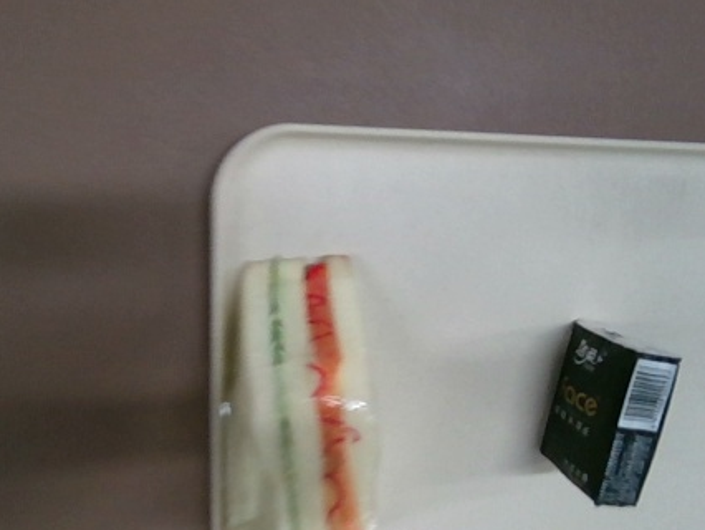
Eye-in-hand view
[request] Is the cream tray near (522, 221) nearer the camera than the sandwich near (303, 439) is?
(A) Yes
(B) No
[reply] B
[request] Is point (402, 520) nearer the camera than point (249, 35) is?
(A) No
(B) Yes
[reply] A
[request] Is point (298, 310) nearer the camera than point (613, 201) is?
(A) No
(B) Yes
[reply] B
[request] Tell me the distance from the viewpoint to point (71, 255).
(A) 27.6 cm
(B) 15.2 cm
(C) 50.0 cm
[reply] A
